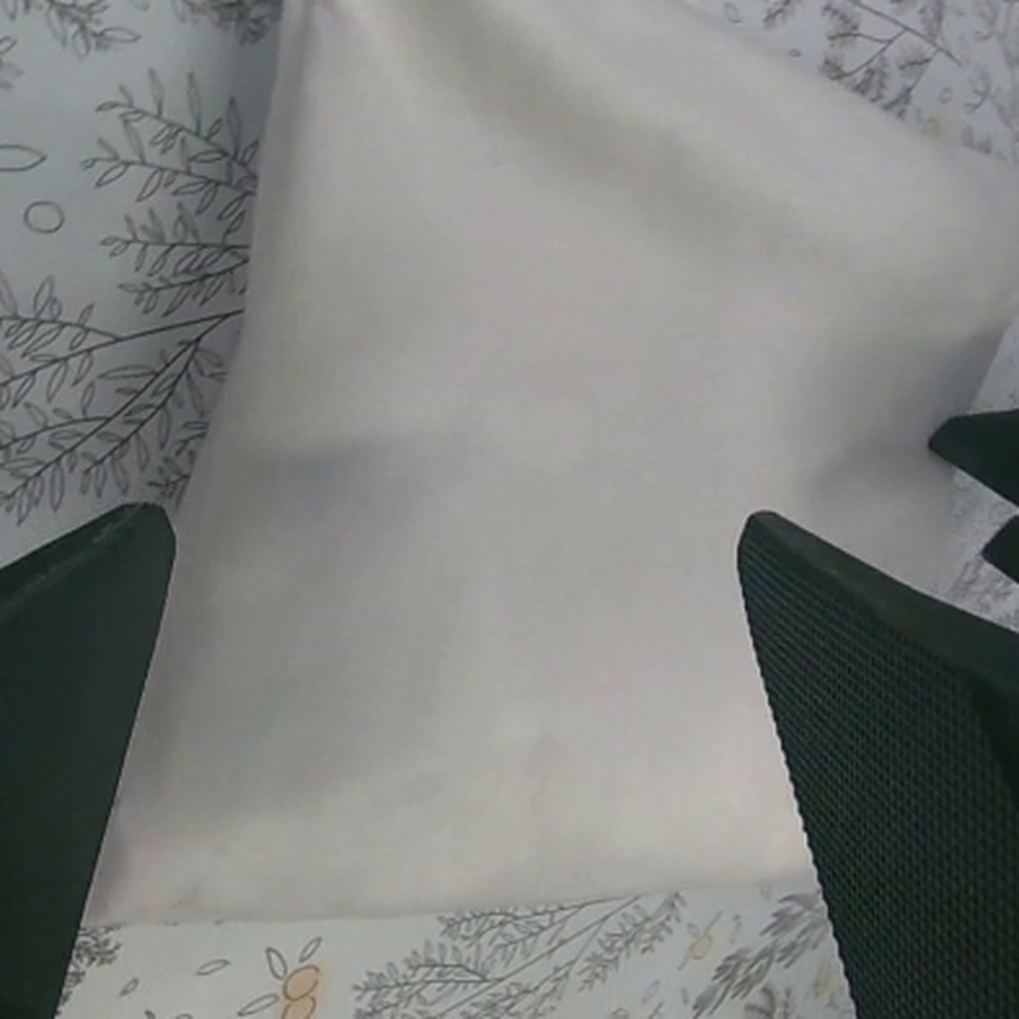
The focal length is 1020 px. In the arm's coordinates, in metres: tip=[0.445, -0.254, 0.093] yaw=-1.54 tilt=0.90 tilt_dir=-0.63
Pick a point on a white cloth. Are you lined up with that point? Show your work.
White cloth: at (611, 288)
Where the gripper would land if lowered straight down: (288, 462)
Gap right in the image ≈ 0.080 m
Gap up in the image ≈ 0.029 m
Image right, in the arm's axes = (cos(yaw), sin(yaw)) = (cos(-1.54), sin(-1.54)) = (0.031, -1.000)
Image up, in the arm's axes = (-sin(yaw), cos(yaw)) = (1.000, 0.031)
Move = gap right * image right + gap up * image up = 0.080 * (0.031, -1.000) + 0.029 * (1.000, 0.031) = (0.031, -0.079) m
Target = tip + move = (0.445, -0.254) + (0.031, -0.079) = (0.476, -0.333) m
Length of the move = sqrt(0.031^2 + (-0.079)^2) = 0.085 m
Lined up (within 0.02 m)? 0.085 >= 0.02, so no
